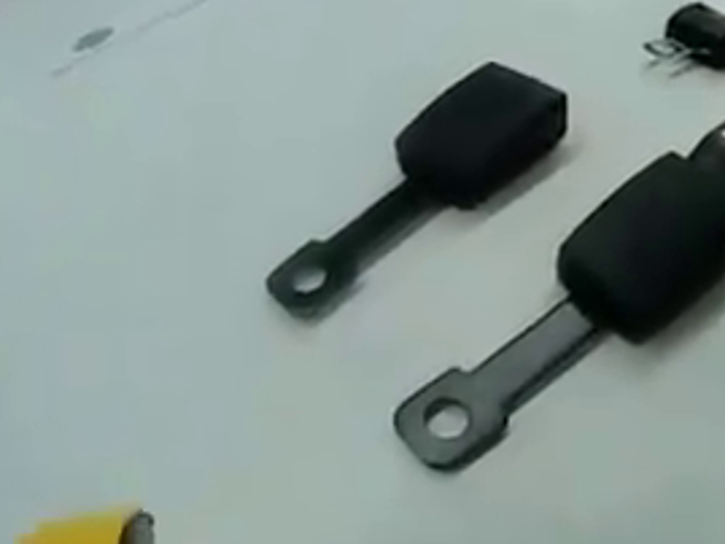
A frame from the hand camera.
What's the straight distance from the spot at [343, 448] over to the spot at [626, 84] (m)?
0.255

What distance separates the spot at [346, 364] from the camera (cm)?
20.0

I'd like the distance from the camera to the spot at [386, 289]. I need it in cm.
21.9

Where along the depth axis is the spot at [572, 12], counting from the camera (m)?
0.357

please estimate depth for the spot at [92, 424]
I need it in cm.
19.3

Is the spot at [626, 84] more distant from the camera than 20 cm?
yes

